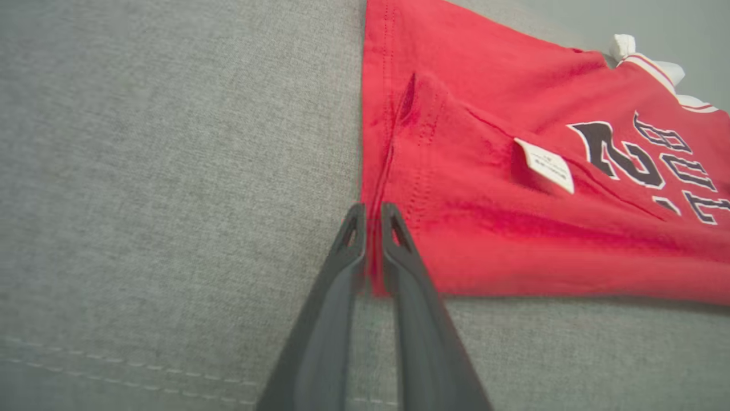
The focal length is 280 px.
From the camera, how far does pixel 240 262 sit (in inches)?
3.95

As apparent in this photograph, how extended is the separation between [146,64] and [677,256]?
298 mm

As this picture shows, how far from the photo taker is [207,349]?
0.09 meters

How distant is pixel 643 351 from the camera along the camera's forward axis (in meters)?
0.13

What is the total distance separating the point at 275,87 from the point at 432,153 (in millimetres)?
83

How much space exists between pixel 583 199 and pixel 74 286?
22.3 cm

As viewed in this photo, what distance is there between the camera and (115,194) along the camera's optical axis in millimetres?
97

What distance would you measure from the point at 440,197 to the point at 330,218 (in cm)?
5.1

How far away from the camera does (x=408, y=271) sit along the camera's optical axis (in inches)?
2.91

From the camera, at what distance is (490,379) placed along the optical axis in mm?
110

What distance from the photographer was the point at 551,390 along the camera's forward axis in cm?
11.4

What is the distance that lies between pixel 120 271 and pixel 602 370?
20.3cm

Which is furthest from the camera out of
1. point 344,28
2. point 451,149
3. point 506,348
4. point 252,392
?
point 344,28

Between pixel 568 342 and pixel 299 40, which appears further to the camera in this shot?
pixel 299 40

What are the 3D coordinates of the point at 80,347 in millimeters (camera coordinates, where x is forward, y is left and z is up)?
(79, 88, -48)

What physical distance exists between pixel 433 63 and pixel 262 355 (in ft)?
0.57

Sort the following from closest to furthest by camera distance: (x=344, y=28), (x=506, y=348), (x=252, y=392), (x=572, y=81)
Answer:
(x=252, y=392)
(x=506, y=348)
(x=344, y=28)
(x=572, y=81)

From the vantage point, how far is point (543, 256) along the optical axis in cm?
12.9

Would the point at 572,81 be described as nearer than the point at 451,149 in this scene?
No

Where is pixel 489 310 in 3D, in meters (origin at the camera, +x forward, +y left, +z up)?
(0.120, -0.053, -0.052)

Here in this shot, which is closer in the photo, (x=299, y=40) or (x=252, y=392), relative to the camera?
(x=252, y=392)

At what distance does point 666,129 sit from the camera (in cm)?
23.4

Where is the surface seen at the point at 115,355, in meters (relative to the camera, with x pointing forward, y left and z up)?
(0.081, 0.078, -0.051)
